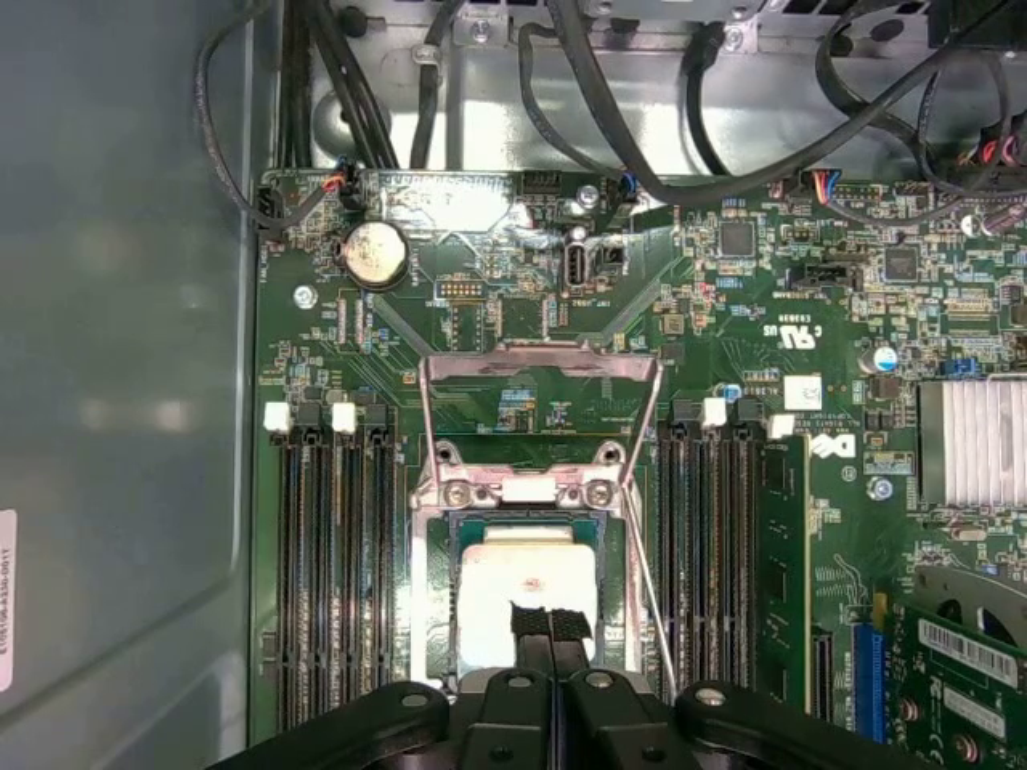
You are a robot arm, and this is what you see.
I'm about to grab the round coin battery at <376, 252>. How wide is it?
0.02m
If I drew a straight line from the finned heatsink at <970, 441> to the mobo socket at <523, 493>, how long would it be?
[1] 0.15m
[2] 0.31m
[1]
If you stretched a string from the round coin battery at <376, 252> straight to the cpu at <517, 583>, how long would it be?
[1] 0.06m
[2] 0.12m
[2]
